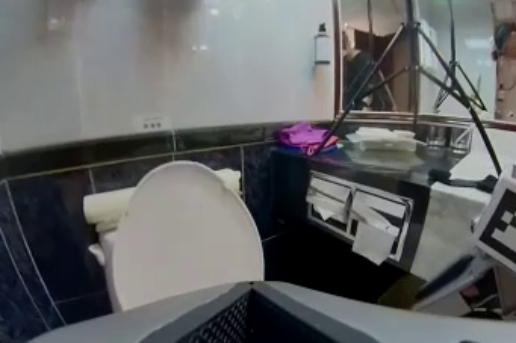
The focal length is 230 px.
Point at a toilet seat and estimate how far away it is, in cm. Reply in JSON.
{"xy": [186, 233], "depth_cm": 48.9}
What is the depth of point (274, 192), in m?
0.869
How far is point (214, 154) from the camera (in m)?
0.715
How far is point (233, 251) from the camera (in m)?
0.539
